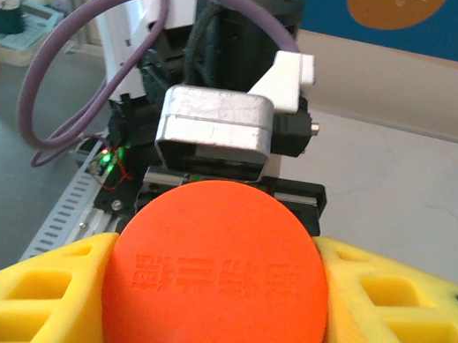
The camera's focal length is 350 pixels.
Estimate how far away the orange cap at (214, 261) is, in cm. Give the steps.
Real size ≈ 4.6 cm
Endpoints: (109, 261), (320, 261)
Size in pixels = 320 - 109 = 211 px
Distance from the camera = focal length * real size / size in pixels = 350 * 4.6 / 211 = 7.6 cm
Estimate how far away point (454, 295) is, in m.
0.06
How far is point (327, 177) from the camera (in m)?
0.57
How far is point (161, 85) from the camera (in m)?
0.27
